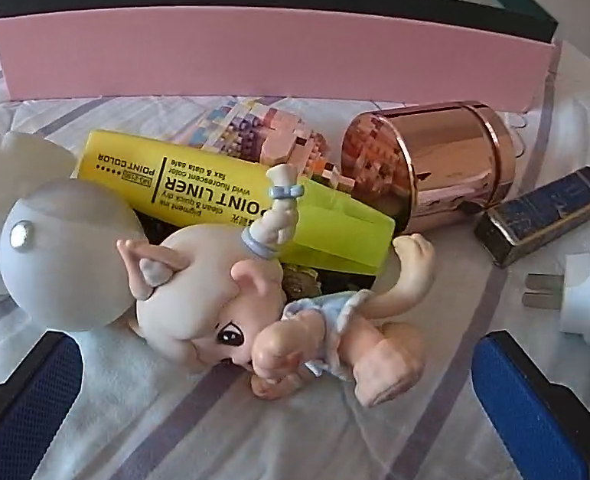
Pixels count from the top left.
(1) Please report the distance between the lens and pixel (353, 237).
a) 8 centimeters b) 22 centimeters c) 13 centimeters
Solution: c
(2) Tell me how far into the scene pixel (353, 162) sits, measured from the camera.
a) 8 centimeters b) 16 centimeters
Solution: b
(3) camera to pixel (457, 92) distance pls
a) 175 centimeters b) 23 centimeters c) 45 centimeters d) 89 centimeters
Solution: b
